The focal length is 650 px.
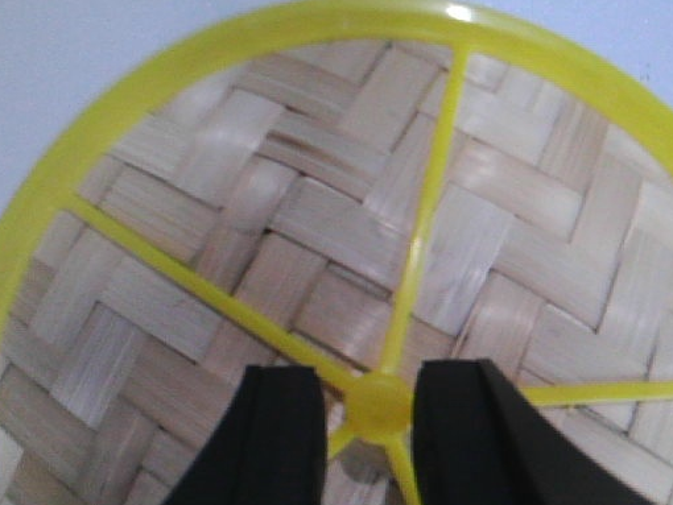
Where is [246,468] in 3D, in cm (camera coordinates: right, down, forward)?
(-1.2, 2.8, 8.6)

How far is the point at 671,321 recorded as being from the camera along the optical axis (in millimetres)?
154

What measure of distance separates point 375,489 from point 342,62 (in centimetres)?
10.7

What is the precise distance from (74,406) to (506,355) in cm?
9.5

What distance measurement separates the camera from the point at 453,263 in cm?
14.9

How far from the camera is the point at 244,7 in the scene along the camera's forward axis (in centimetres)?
32.9

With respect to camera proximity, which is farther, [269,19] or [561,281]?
[269,19]

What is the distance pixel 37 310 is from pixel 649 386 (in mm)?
141

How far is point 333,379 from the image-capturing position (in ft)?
0.453

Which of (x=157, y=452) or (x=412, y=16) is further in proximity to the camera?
(x=412, y=16)

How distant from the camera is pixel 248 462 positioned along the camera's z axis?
8.7 centimetres

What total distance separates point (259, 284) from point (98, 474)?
0.051 m

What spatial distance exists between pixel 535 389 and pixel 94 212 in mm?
110

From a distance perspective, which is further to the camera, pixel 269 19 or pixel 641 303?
pixel 269 19

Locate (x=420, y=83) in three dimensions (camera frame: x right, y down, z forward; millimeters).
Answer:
(22, -45, 171)

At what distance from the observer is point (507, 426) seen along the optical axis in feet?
0.294

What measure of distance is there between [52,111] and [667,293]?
0.285 meters

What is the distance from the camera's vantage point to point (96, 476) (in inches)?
5.48

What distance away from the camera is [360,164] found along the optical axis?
15.8cm

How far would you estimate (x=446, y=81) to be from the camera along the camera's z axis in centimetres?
17.1

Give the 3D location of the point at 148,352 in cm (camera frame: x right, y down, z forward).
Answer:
(-4.1, 2.2, 14.4)
